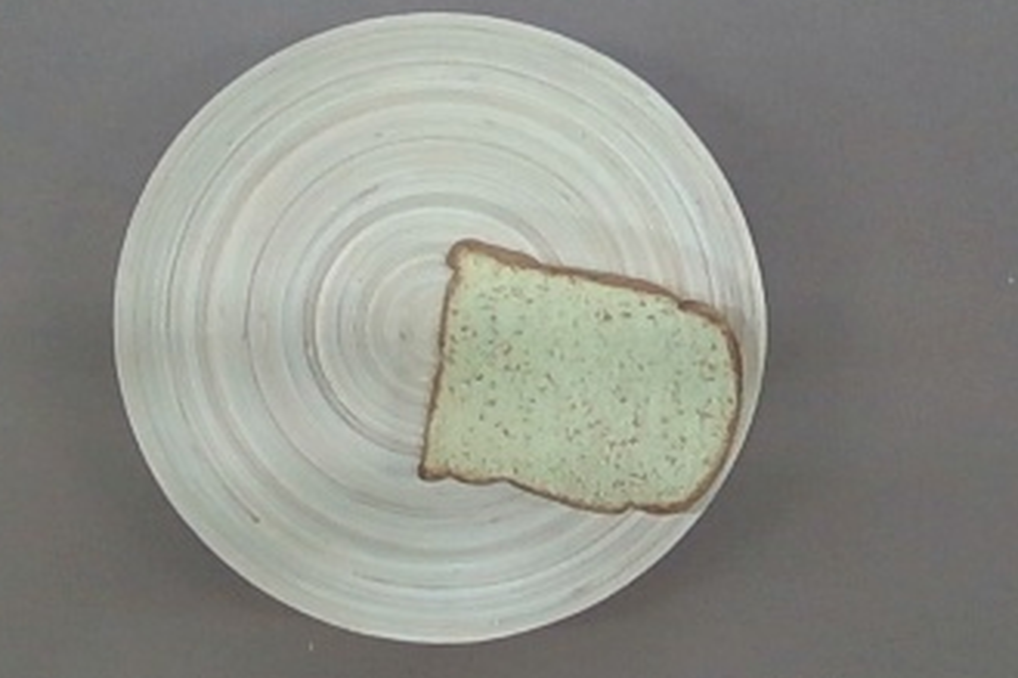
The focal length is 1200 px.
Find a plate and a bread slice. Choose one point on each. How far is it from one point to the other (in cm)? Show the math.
Plate: pixel (295, 224), depth ≈ 55.7 cm
Bread slice: pixel (583, 391), depth ≈ 54.9 cm
Offset across the image ≈ 15.3 cm
Depth offset = 55.7 - 54.9 = 0.8 cm
Distance = √(offset across the image² + depth offset²) = √(15.3² + 0.8²) = 15.3 cm
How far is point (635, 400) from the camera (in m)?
0.544
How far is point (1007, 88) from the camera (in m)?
0.568
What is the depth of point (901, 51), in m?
0.564
